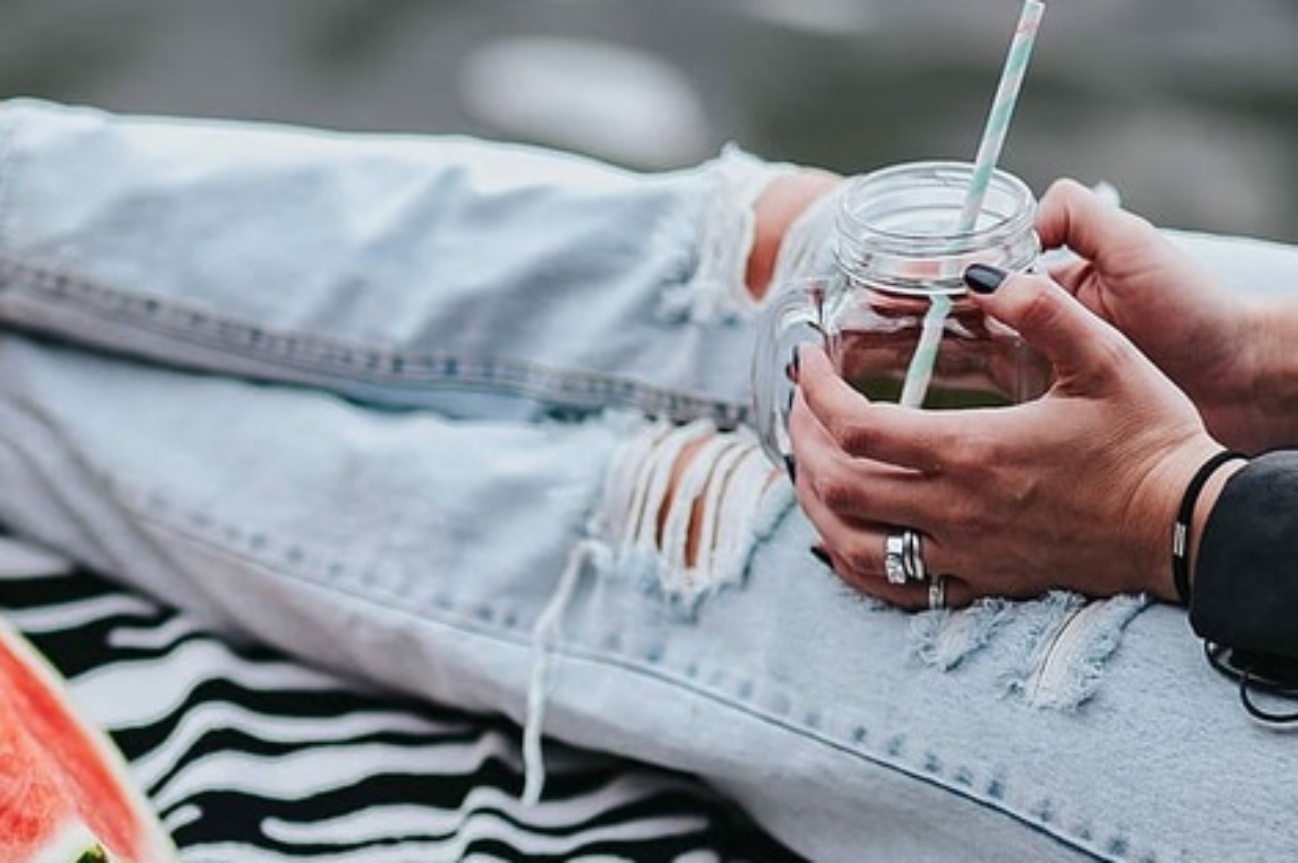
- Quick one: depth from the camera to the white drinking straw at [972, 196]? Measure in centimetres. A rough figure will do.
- 126 centimetres
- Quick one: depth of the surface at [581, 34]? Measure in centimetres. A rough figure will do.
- 210 centimetres
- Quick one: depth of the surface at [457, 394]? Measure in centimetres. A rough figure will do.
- 151 centimetres
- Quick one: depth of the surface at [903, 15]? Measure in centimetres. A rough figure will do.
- 210 centimetres
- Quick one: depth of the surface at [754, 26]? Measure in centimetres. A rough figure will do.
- 210 centimetres
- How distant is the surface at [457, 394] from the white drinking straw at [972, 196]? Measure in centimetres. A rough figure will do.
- 30 centimetres
